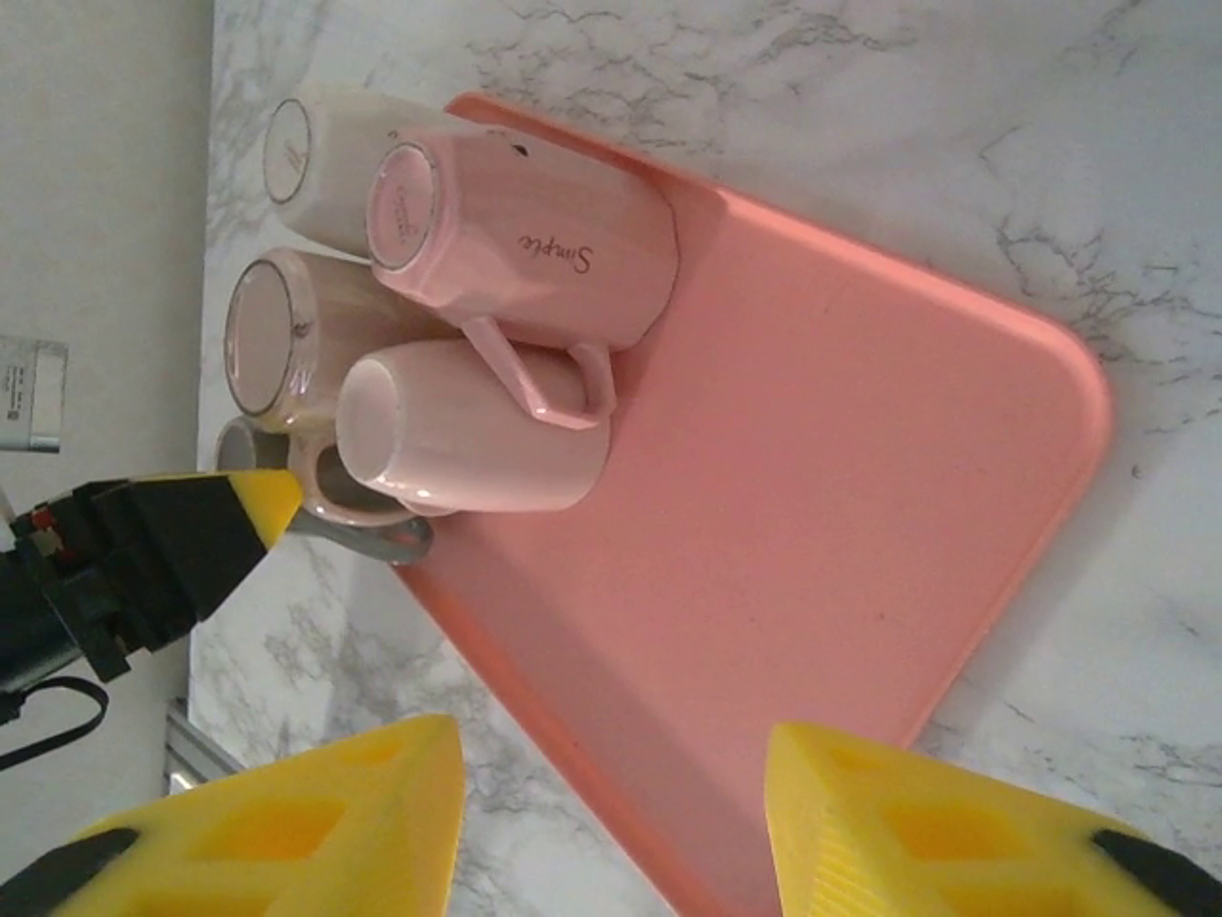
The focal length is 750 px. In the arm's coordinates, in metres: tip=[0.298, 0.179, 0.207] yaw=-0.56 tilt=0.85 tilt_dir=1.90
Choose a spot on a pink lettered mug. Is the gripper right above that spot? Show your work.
Pink lettered mug: pixel (527, 239)
Going straight down, the gripper lands at: (1023, 607)
Offset right in the picture ≈ -0.137 m
Offset up in the picture ≈ 0.128 m
Picture right, in the arm's axes = (cos(yaw), sin(yaw)) = (cos(-0.56), sin(-0.56)) = (0.847, -0.531)
Picture up, in the arm's axes = (-sin(yaw), cos(yaw)) = (0.531, 0.847)
Move = offset right × picture right + offset up × picture up = -0.137 × (0.847, -0.531) + 0.128 × (0.531, 0.847) = (-0.048, 0.181) m
Target = tip + move = (0.298, 0.179) + (-0.048, 0.181) = (0.250, 0.360) m
Distance to move = √((-0.048)² + 0.181²) = 0.187 m
Lined up (within 0.02 m)? 0.187 ≥ 0.02, so no
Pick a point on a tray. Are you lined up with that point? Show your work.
Tray: pixel (841, 537)
Going straight down, the gripper lands at: (1023, 607)
Offset right in the picture ≈ -0.059 m
Offset up in the picture ≈ 0.021 m
Picture right, in the arm's axes = (cos(yaw), sin(yaw)) = (cos(-0.56), sin(-0.56)) = (0.847, -0.531)
Picture up, in the arm's axes = (-sin(yaw), cos(yaw)) = (0.531, 0.847)
Move = offset right × picture right + offset up × picture up = -0.059 × (0.847, -0.531) + 0.021 × (0.531, 0.847) = (-0.039, 0.049) m
Target = tip + move = (0.298, 0.179) + (-0.039, 0.049) = (0.259, 0.228) m
Distance to move = √((-0.039)² + 0.049²) = 0.063 m
Lined up (within 0.02 m)? 0.063 ≥ 0.02, so no
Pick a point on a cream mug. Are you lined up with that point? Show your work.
Cream mug: pixel (317, 146)
Going straight down, the gripper lands at: (1023, 607)
Offset right in the picture ≈ -0.238 m
Offset up in the picture ≈ 0.185 m
Picture right, in the arm's axes = (cos(yaw), sin(yaw)) = (cos(-0.56), sin(-0.56)) = (0.847, -0.531)
Picture up, in the arm's axes = (-sin(yaw), cos(yaw)) = (0.531, 0.847)
Move = offset right × picture right + offset up × picture up = -0.238 × (0.847, -0.531) + 0.185 × (0.531, 0.847) = (-0.103, 0.283) m
Target = tip + move = (0.298, 0.179) + (-0.103, 0.283) = (0.195, 0.462) m
Distance to move = √((-0.103)² + 0.283²) = 0.301 m
Lined up (within 0.02 m)? 0.301 ≥ 0.02, so no
